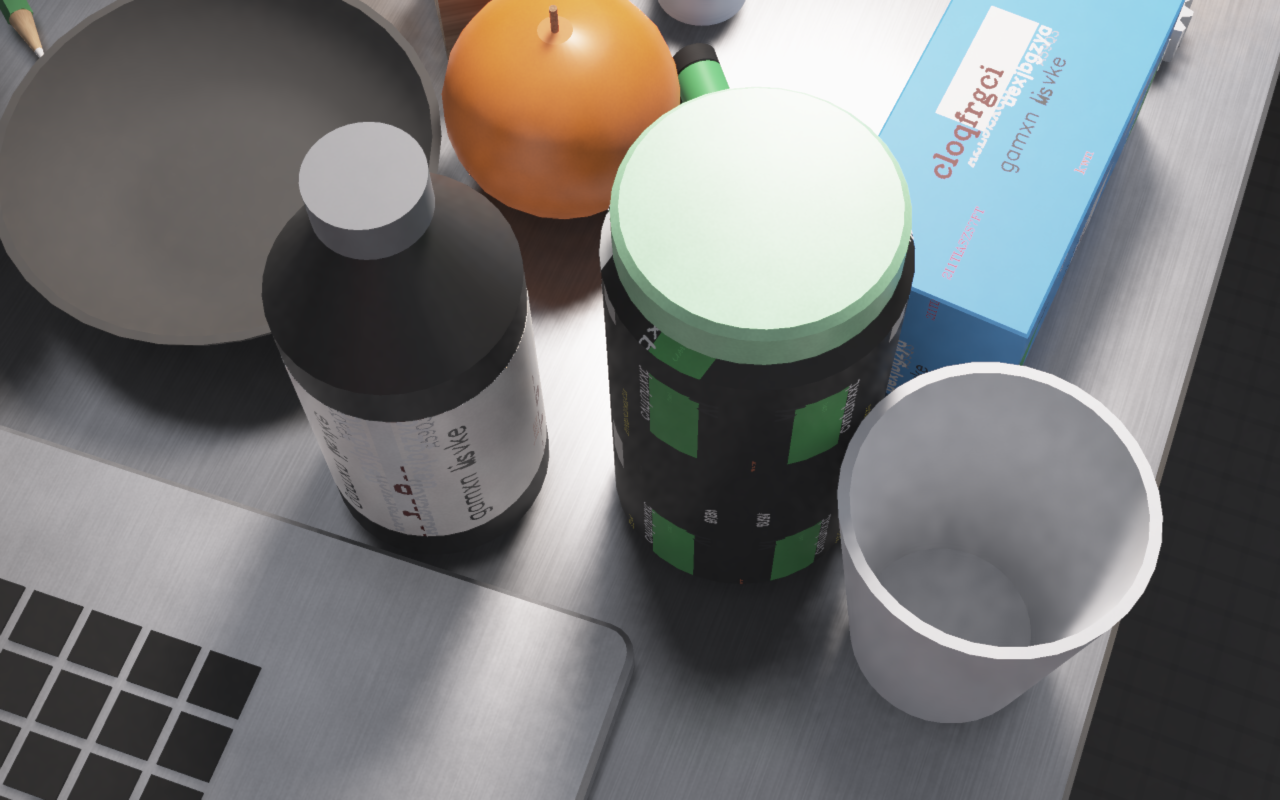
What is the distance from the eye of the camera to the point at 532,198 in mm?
535

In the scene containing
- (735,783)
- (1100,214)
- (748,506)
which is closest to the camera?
(748,506)

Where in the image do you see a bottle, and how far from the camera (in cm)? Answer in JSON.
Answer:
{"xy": [409, 343], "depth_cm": 41.8}

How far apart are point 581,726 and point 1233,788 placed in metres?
0.971

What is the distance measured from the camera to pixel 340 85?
1.918 ft

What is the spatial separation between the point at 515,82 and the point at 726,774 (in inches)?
8.40

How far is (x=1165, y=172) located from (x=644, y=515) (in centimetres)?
22.3

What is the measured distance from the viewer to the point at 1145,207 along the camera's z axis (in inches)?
22.48

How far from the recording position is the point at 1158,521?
16.48 inches

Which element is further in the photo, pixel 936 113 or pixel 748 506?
pixel 936 113

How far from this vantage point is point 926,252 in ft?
1.602

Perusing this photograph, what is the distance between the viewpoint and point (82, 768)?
0.478m

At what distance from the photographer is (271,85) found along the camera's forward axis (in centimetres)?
59.1

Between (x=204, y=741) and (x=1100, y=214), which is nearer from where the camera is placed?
(x=204, y=741)

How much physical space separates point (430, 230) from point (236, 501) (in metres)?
0.156

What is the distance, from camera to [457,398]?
0.436 m

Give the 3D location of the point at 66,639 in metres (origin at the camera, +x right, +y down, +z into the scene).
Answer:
(-0.166, 0.069, 0.496)

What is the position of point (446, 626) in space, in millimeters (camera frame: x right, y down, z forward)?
(-56, 65, 496)

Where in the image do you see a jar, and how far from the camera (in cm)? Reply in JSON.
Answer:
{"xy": [749, 323], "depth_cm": 38.0}
